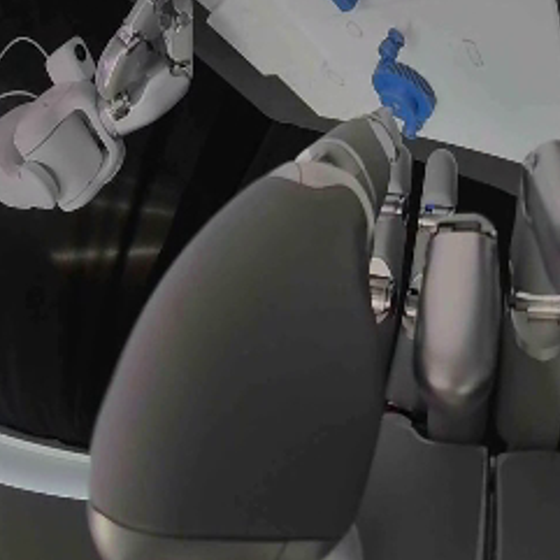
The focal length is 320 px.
How far apart, point to point, are the spot at 87,365 and the spot at 498,80?
[A] 148.9 cm
[B] 271.7 cm
[C] 495.9 cm
A

the camera and the spot at 421,61 more than 10 cm apart?
[A] No
[B] Yes
B

Give me the range from the camera to the spot at 212,191.
[A] 25.4 cm
[B] 118.8 cm
[C] 11.8 cm
[D] 54.9 cm
B

what's the real distance the spot at 52,238 to the spot at 421,61
[A] 115.6 cm
[B] 48.3 cm
[C] 74.7 cm
[D] 31.2 cm
A

